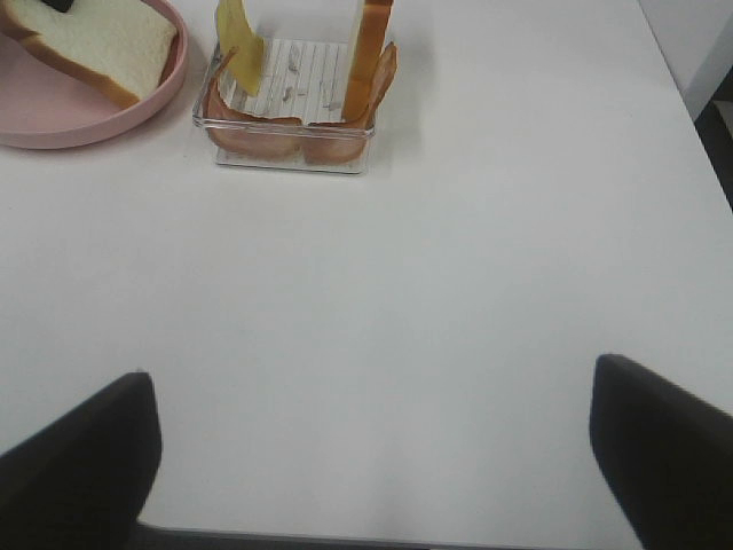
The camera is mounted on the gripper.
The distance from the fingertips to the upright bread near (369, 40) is 35.1cm.
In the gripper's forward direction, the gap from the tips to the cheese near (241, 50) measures 41.8cm.
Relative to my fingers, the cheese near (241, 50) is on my left.
